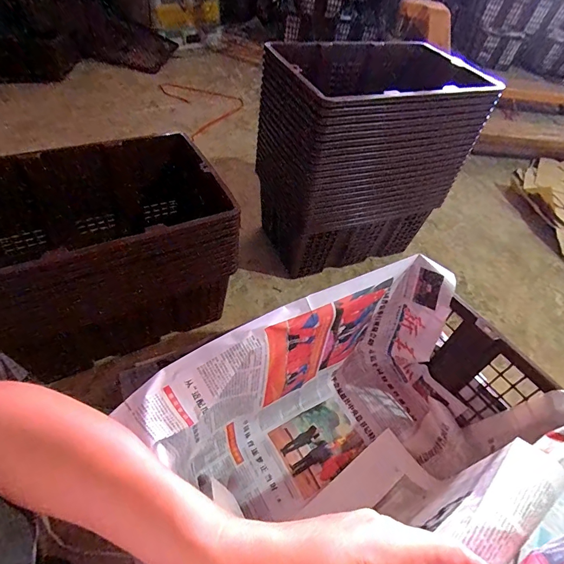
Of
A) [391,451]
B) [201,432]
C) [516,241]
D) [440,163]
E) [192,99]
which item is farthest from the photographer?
[192,99]

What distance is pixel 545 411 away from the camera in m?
0.465

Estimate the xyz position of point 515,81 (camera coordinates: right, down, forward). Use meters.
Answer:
(1.326, -1.138, 2.076)

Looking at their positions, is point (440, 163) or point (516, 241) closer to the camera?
point (440, 163)

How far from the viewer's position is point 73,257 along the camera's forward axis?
0.544 meters

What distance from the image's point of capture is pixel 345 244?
97.9 centimetres

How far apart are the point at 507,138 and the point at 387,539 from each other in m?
1.828

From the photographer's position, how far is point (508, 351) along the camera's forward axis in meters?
0.492

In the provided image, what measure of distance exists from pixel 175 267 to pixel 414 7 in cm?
148.8

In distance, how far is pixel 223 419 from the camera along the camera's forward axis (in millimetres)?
522

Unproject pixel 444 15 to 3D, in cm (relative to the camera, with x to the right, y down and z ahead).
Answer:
(66.0, -108.3, 148.9)

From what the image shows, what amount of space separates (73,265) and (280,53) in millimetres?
601

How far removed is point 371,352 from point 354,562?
0.504 metres

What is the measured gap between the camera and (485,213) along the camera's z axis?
132.5 centimetres

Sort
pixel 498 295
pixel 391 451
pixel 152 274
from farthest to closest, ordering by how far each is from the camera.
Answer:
pixel 498 295
pixel 152 274
pixel 391 451

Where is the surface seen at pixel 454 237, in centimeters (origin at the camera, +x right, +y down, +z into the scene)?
(57.3, -14.8, 121.6)

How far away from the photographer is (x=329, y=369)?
620 millimetres

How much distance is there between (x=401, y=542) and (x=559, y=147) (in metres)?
1.948

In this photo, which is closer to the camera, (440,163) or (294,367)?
(294,367)

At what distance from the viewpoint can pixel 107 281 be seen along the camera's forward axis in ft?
2.063

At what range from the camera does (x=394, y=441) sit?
560 mm

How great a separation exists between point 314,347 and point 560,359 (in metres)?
0.797

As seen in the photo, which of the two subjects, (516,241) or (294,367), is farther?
(516,241)
